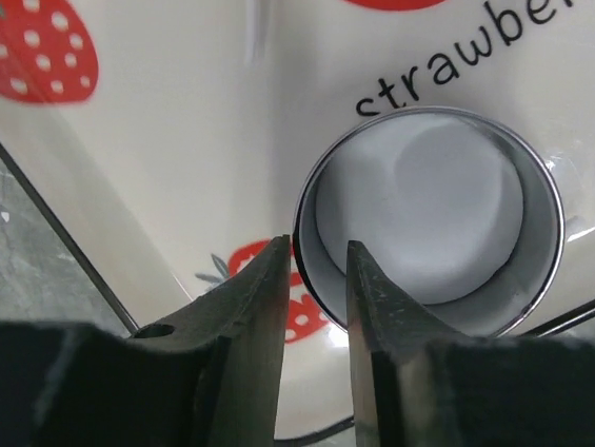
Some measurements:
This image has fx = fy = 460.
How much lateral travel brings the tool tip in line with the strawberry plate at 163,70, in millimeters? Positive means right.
-60
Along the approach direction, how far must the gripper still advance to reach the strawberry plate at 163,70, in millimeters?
64
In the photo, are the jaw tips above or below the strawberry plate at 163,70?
below
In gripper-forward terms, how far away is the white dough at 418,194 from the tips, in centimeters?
2.4
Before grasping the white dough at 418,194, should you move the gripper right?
yep
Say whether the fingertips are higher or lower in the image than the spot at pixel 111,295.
higher
